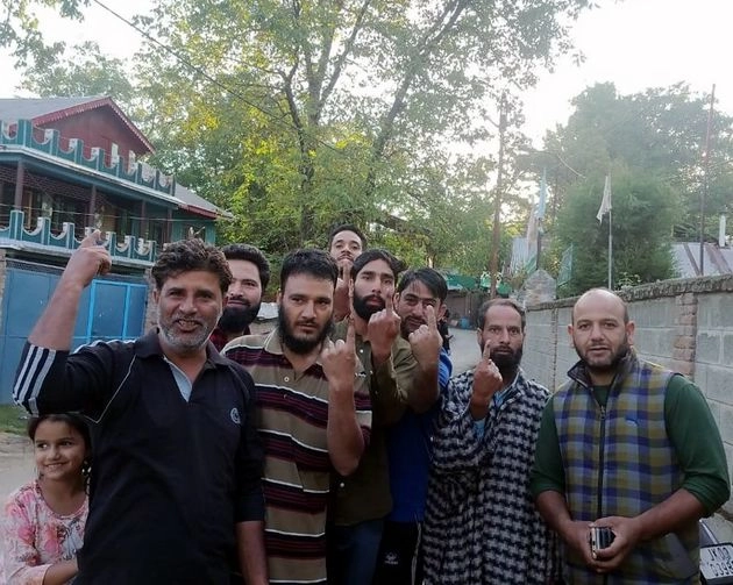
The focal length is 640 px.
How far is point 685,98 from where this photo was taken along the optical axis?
3525 centimetres

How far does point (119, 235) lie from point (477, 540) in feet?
67.8

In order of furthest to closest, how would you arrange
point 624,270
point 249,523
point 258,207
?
1. point 258,207
2. point 624,270
3. point 249,523

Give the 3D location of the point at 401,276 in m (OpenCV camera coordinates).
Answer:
(0.17, -0.08, 3.12)

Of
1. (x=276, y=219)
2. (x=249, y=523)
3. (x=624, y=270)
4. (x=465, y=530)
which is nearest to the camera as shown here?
(x=249, y=523)

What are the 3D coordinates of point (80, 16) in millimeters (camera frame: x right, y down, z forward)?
(-4268, -4121, 9586)

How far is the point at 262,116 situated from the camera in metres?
15.1

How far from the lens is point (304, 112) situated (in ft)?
49.9

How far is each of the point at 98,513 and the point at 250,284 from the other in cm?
163

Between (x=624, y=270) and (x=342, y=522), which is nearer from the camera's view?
(x=342, y=522)

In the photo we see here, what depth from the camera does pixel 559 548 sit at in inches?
94.8

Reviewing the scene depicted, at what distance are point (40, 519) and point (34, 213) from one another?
17810 mm

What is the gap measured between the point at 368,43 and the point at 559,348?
28.8ft

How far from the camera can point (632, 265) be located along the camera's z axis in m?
13.3

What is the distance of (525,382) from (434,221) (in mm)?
12178

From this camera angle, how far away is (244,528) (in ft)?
6.66

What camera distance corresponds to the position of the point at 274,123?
14.9m

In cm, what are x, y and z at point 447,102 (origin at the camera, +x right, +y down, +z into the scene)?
(176, -412, 1393)

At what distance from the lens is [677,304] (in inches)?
180

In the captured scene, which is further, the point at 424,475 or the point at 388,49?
the point at 388,49

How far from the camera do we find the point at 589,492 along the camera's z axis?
88.7 inches

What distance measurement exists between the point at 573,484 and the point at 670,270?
1258 cm

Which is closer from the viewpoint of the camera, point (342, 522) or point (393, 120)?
point (342, 522)
